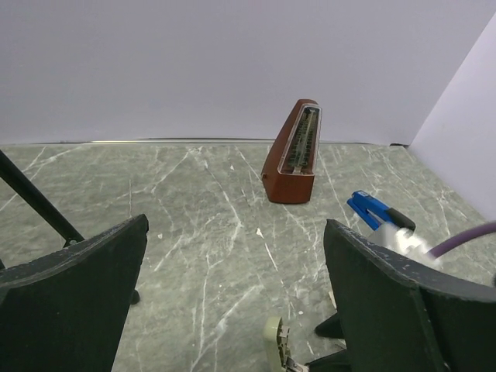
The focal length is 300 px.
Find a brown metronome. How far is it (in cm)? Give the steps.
Position in the image: (288, 176)
Endpoints: (284, 203), (297, 102)
Size in the image = sqrt((297 - 284)^2 + (203 - 102)^2) = 102 px
Physical size ≈ 20.5 cm
Depth = focal length * physical size / size in the image = 300 * 20.5 / 102 = 60.3 cm
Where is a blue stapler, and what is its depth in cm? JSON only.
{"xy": [373, 211], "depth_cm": 62.8}
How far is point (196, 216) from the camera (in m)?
0.563
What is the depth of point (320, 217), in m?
0.630
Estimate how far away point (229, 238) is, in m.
0.540
